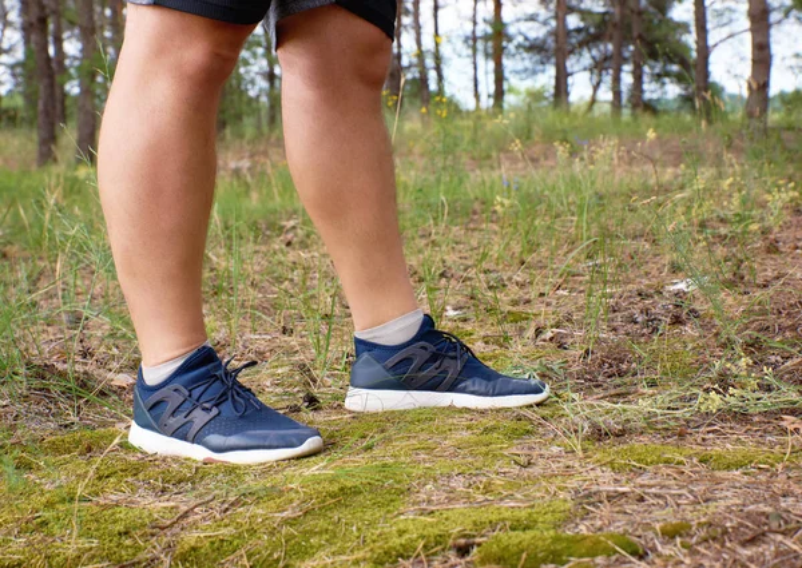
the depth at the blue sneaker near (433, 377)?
1.66 metres

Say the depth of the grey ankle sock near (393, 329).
1.65 metres

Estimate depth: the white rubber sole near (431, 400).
1.66 metres

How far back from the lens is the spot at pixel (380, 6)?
1.55 metres

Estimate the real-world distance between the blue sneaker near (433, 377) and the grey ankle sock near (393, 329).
0.09 metres

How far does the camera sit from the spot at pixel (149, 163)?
1.41 metres

